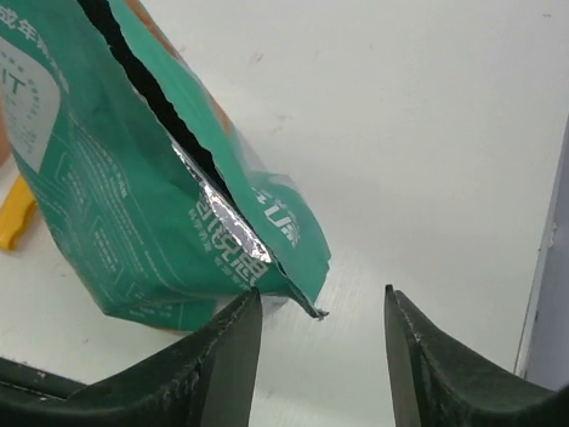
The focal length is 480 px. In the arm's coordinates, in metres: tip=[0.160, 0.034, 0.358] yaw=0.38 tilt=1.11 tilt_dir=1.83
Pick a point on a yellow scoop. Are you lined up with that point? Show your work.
Yellow scoop: at (16, 212)
Where the gripper would land if lowered vertically: (256, 332)
Gap right in the picture ≈ -0.220 m
Gap up in the picture ≈ 0.106 m
Picture right, in the arm's axes = (cos(yaw), sin(yaw)) = (cos(0.38), sin(0.38)) = (0.929, 0.371)
Picture up, in the arm's axes = (-sin(yaw), cos(yaw)) = (-0.371, 0.929)
Move = gap right · picture right + gap up · picture up = -0.220 · (0.929, 0.371) + 0.106 · (-0.371, 0.929) = (-0.244, 0.017) m
New position = tip + move = (0.160, 0.034) + (-0.244, 0.017) = (-0.084, 0.051) m
Length of the move = √((-0.244)² + 0.017²) = 0.245 m
Lined up (within 0.02 m)? 0.245 ≥ 0.02, so no
